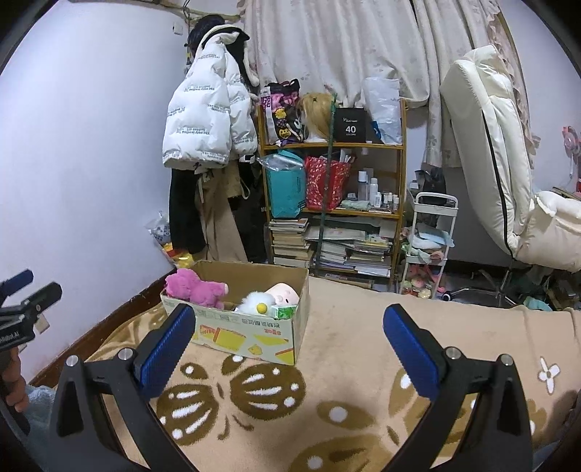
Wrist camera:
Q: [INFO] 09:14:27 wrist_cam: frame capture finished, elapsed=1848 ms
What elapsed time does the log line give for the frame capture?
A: The log line gives an elapsed time of 1848 ms.
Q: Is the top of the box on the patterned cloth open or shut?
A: It is open.
Q: If you measured straight from the pink plush @ <200, 287> to the white plush @ <256, 303> with a ruler, what would you get? [m] Answer in JSON.
A: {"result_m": 0.109}
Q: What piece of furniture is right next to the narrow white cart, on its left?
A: The tall shelf is just to the left of the white cart.
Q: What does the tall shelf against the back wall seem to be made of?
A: The shelf seems to be made of wood.
